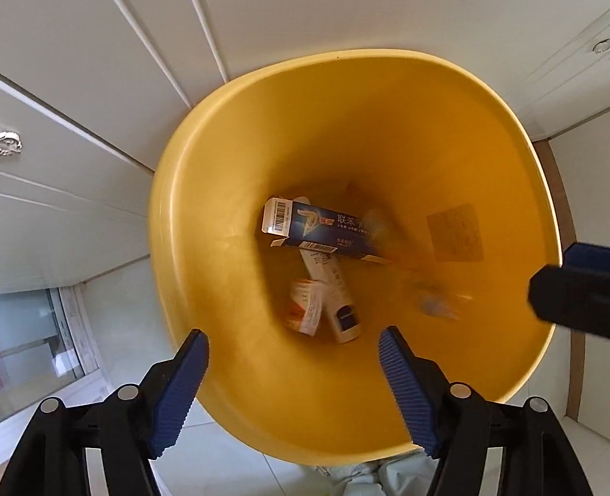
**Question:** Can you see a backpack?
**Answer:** No

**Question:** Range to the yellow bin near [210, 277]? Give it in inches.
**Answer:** Approx. 6.3 inches

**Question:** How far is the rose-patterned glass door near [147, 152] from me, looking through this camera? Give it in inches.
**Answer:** This image doesn't seem to have a rose-patterned glass door in it.

